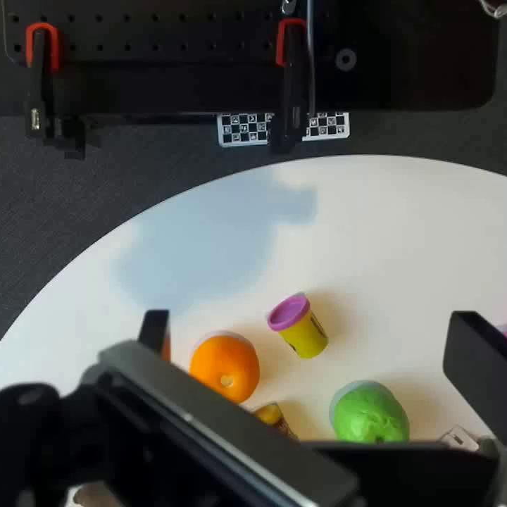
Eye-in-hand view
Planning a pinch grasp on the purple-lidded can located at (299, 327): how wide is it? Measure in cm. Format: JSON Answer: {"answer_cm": 4.1}
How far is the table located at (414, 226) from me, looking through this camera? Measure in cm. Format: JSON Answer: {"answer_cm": 55.5}
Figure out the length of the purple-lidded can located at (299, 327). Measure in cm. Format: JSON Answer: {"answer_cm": 6.8}
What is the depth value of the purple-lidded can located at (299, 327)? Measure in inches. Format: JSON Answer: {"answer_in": 21.0}
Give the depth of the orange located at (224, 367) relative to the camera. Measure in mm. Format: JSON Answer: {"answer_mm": 538}
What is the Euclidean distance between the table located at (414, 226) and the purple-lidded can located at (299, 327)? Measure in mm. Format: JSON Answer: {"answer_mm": 166}
